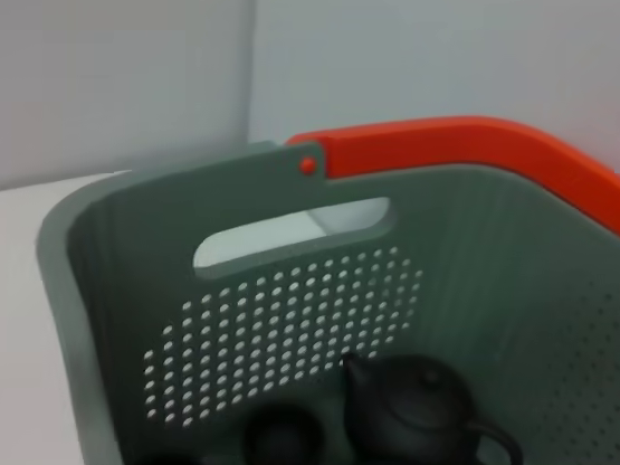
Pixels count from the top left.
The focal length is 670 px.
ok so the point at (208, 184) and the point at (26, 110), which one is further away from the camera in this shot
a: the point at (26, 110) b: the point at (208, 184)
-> a
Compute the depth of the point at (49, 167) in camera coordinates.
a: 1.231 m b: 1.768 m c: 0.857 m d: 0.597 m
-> d
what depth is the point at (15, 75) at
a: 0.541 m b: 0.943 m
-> a
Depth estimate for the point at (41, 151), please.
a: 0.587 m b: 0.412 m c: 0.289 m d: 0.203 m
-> a
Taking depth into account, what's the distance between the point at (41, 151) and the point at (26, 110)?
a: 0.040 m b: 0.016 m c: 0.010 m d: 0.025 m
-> a
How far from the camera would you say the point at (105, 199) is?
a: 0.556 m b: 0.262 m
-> b
